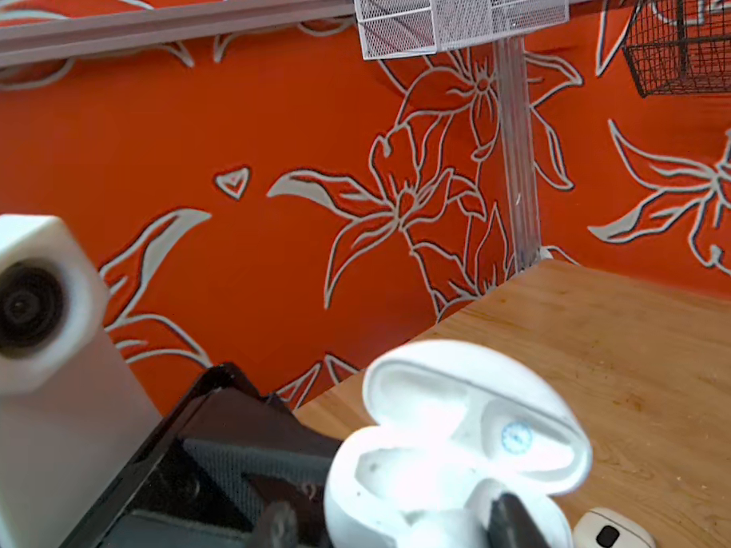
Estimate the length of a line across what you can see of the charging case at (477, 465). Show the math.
True size: about 4.8 cm
Endpoints: (343, 442), (579, 484)
Size in pixels = sqrt((579 - 343)^2 + (484 - 442)^2) = 240 px
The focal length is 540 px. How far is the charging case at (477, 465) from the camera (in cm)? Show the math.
Depth = focal length * true size / size in pixels = 540 * 4.8 / 240 = 10.8 cm
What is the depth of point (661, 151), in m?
0.737
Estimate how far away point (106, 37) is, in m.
0.509
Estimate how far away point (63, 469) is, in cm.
14.4
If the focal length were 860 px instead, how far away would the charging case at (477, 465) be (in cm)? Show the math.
Depth = focal length * true size / size in pixels = 860 * 4.8 / 240 = 17.2 cm
